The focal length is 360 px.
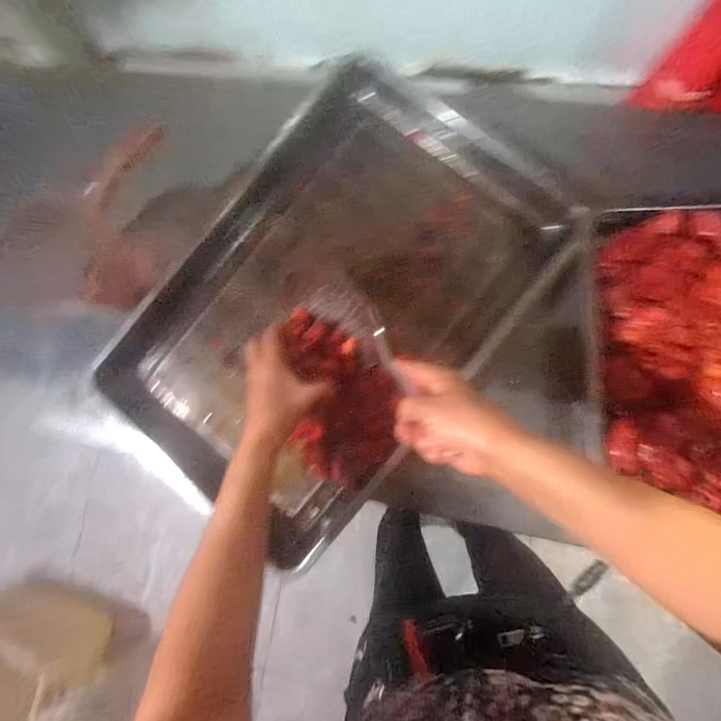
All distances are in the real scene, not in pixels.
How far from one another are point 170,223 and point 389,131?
372 millimetres

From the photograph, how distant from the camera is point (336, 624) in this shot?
4.199 ft

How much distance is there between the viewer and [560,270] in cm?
43.5

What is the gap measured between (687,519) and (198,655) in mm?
371

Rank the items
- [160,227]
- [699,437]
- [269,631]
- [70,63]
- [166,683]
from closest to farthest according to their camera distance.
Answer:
[166,683]
[699,437]
[160,227]
[70,63]
[269,631]

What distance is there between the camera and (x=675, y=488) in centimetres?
41.4

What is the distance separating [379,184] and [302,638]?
147.5cm

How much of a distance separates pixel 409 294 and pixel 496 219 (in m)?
0.149

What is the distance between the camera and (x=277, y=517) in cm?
47.0

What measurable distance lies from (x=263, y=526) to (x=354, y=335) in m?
0.241

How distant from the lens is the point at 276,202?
0.526 metres

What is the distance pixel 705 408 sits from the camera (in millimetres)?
372

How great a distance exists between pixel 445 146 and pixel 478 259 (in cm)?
16.1

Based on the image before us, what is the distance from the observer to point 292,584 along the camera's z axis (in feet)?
4.234

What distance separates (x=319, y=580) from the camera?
1.298 m

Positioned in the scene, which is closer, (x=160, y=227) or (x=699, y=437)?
(x=699, y=437)

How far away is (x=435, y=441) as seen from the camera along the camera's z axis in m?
0.306

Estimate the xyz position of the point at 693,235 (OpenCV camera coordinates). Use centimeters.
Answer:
(37.8, -14.2, 40.5)

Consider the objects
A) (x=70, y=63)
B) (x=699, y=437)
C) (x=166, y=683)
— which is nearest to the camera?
(x=166, y=683)

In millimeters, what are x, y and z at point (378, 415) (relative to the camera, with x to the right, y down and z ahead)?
(23, 71, 462)

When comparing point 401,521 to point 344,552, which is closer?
point 401,521

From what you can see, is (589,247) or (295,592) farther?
(295,592)

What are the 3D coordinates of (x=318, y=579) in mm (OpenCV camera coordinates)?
(-151, 796, 1297)
